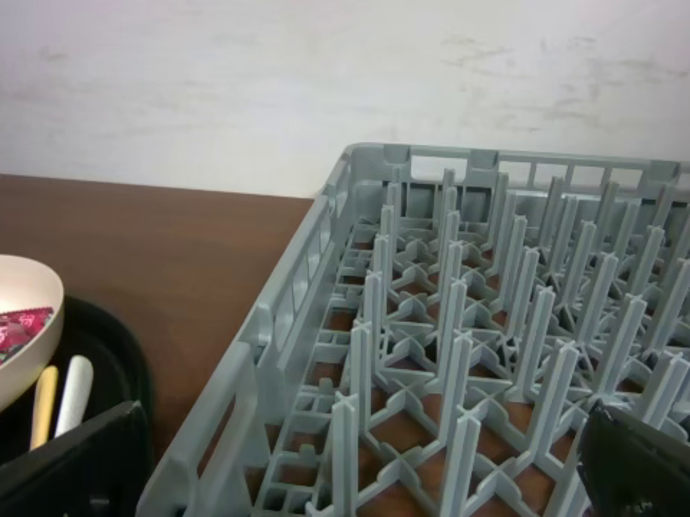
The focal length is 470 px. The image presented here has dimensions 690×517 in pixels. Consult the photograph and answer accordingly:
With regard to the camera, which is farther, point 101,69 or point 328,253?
point 101,69

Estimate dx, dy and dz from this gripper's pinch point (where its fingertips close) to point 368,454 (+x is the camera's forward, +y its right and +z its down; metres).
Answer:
(0.184, 0.010, 0.083)

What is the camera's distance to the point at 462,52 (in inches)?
20.60

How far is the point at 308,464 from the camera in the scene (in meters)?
0.27

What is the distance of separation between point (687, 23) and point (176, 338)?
591mm

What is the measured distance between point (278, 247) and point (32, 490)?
1.526ft

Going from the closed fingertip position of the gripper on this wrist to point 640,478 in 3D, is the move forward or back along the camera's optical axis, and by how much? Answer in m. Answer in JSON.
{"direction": "back", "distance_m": 0.020}

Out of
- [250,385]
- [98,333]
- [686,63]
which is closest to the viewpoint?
[250,385]

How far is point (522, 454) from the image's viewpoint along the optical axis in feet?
0.89

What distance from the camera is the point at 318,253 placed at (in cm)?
35.2

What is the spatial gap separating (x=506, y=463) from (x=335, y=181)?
261 millimetres

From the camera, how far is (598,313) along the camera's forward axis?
338 mm

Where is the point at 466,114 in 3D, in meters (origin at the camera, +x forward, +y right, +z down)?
(0.553, 0.147, -0.174)

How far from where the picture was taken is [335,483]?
23.4 cm

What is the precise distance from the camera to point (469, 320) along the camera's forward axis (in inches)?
15.33

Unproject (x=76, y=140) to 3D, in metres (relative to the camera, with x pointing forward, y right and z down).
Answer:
(0.676, -0.380, -0.168)

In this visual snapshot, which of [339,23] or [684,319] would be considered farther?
[339,23]

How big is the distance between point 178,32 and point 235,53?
0.07 m

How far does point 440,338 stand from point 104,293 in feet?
1.04

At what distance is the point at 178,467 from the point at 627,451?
14.6 cm

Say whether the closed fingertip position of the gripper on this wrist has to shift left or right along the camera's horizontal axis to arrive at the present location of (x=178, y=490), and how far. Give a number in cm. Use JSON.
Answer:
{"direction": "left", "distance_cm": 6.2}

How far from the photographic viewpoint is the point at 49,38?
61.2cm

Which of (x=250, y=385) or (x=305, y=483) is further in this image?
(x=305, y=483)

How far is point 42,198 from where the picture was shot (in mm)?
647

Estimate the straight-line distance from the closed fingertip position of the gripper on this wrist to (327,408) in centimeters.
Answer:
21.8

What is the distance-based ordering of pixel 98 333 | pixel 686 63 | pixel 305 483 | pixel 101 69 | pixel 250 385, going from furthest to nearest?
1. pixel 101 69
2. pixel 686 63
3. pixel 98 333
4. pixel 305 483
5. pixel 250 385

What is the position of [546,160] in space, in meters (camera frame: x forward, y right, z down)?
(0.501, 0.222, -0.108)
